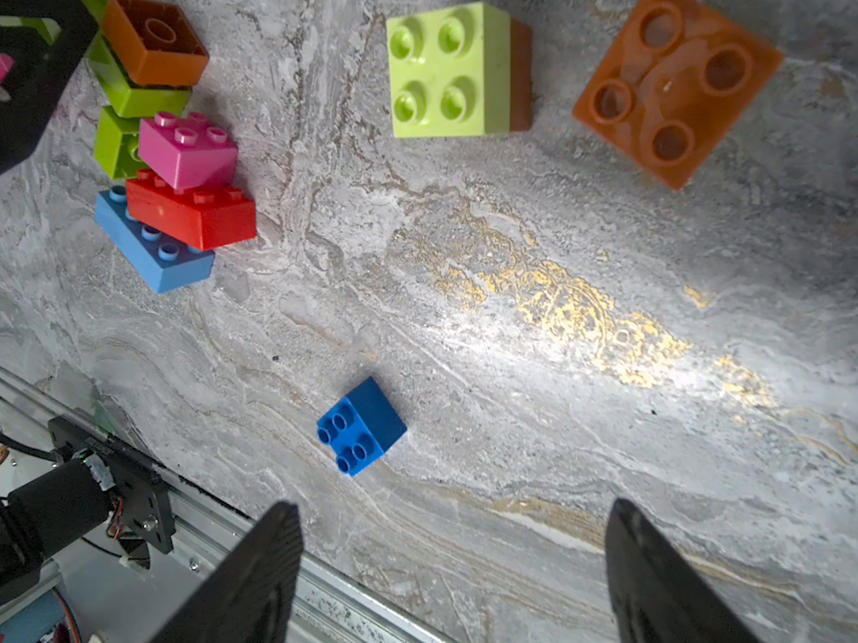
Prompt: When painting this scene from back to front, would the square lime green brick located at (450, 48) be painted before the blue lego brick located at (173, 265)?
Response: no

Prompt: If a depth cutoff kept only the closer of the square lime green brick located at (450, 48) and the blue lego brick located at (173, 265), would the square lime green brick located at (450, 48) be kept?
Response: yes

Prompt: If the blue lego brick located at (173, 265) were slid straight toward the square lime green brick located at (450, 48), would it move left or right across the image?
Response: right

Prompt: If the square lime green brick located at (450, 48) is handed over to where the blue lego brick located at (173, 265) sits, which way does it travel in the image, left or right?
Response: left

